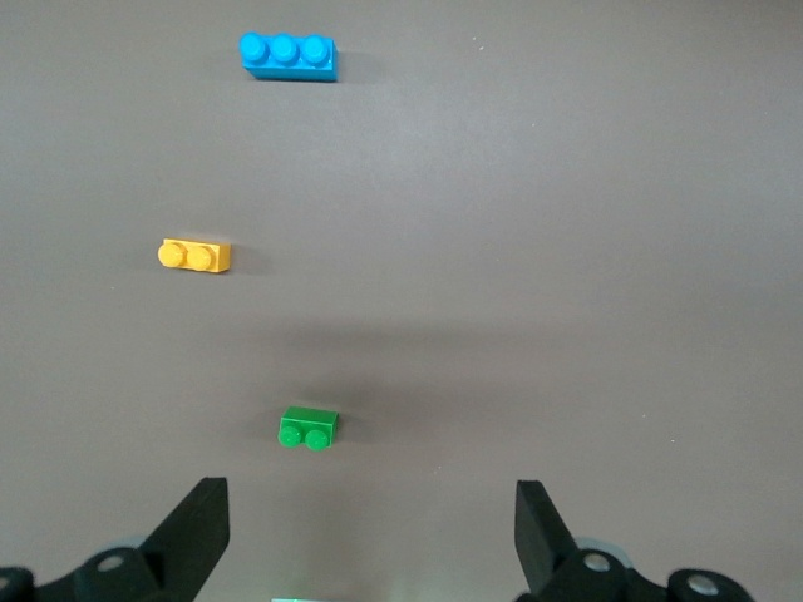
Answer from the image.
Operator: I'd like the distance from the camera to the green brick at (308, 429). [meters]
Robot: Somewhere near 0.579 m.
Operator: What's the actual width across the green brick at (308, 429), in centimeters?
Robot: I'd put it at 6.7 cm.
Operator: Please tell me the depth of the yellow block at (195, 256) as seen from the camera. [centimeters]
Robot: Maybe 53.2 cm.
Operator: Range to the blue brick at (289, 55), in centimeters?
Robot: It's about 49.4 cm away.
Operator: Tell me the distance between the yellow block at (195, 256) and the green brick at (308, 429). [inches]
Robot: Close to 9.3 in.
